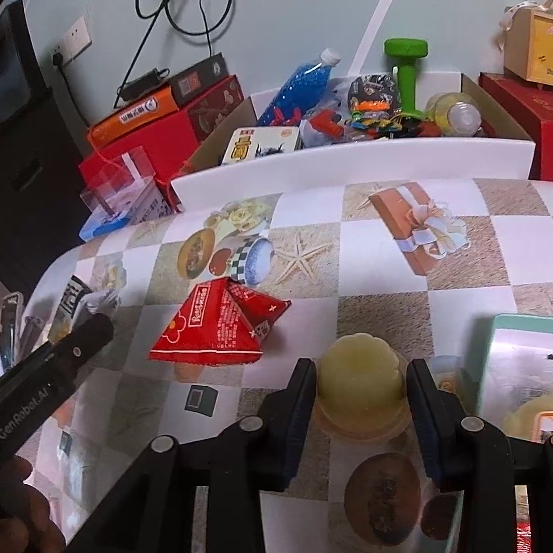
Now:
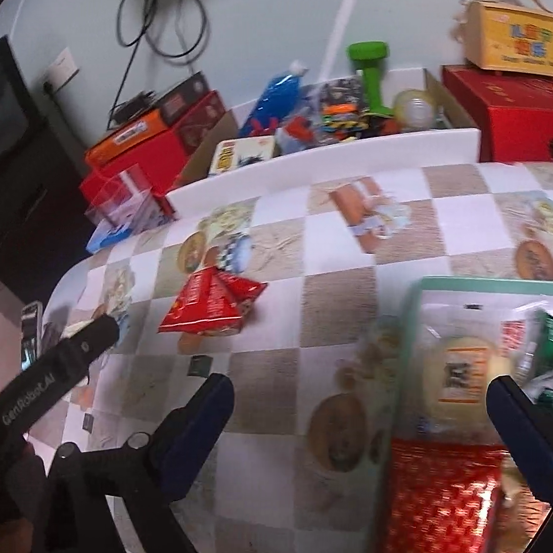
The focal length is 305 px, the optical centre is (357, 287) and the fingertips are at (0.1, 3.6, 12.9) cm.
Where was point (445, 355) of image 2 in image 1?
[539, 420]
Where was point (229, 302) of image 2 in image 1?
[244, 328]
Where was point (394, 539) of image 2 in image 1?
out of view
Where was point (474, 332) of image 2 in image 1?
out of view
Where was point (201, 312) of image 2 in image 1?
[207, 340]
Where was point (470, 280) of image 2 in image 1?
[545, 320]
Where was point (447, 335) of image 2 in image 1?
[525, 388]
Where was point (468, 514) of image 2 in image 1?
out of view
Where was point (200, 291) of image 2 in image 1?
[206, 310]
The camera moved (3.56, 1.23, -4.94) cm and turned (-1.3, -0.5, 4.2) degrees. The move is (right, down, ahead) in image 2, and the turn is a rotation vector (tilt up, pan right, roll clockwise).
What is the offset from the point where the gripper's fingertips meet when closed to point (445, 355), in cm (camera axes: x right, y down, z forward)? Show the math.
In image 1: (539, 420)
Lens distortion: too large to triangulate
Depth by eye ~ 15.7 cm
Right of the camera ~ 4.7 cm
Down from the camera ~ 3.7 cm
Offset = (right, down, depth) - fingertips = (4.7, 3.7, 15.7) - (0.1, 3.6, 12.9) = (4.6, 0.1, 2.8) cm
If I closed now, would that point be between the fingertips? no
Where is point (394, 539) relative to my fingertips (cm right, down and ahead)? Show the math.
In image 1: out of view, so can't triangulate
Depth by eye ~ 11.9 cm
Right of the camera ~ 1.9 cm
Down from the camera ~ 13.3 cm
Offset = (right, down, depth) - fingertips = (1.9, 13.3, 11.9) - (0.1, 3.6, 12.9) = (1.8, 9.7, -1.0) cm
If I closed now, would that point be between the fingertips? no
